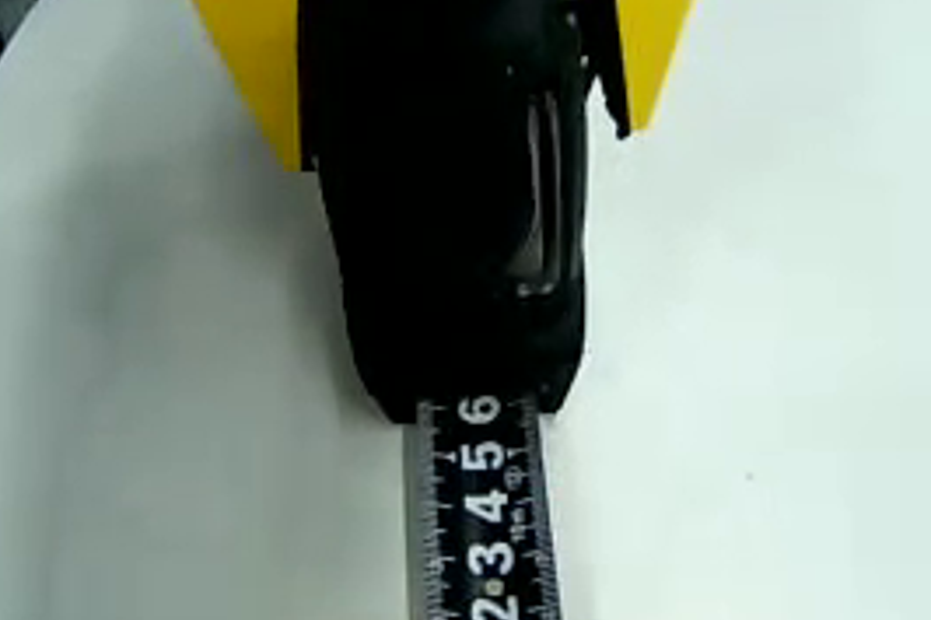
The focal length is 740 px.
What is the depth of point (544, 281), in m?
0.123
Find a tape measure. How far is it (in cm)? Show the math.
Pixel: (488, 597)
Opposite edges: (419, 575), (551, 560)
Span in the image = sqrt((551 - 419)^2 + (575 - 560)^2) = 133 px
True span: about 2.3 cm
Depth = focal length * true span / span in the image = 740 * 2.3 / 133 = 12.8 cm
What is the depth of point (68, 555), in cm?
13.6
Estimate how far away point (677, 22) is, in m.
0.123
